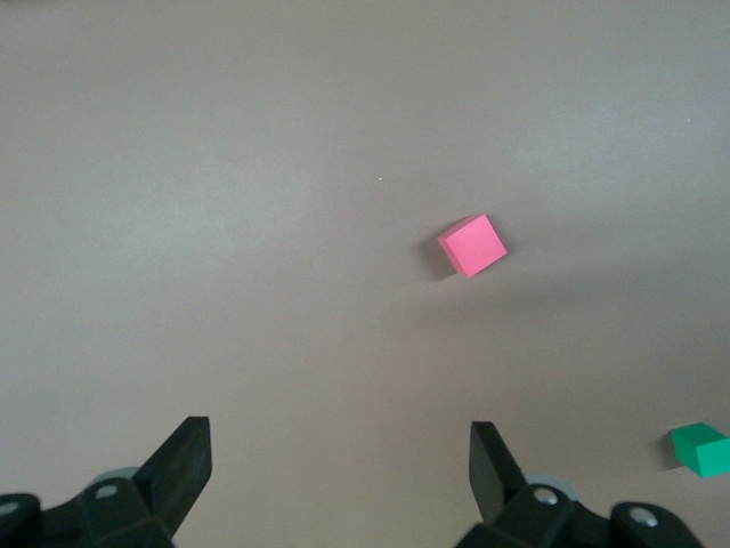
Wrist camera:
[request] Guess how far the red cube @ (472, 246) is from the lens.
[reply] approx. 56.5 cm
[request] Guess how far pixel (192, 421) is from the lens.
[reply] approx. 14.8 cm
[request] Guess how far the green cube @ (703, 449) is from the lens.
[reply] approx. 61.2 cm
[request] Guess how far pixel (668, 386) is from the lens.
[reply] approx. 65.5 cm
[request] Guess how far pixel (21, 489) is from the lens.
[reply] approx. 65.6 cm
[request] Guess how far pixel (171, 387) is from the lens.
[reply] approx. 64.1 cm
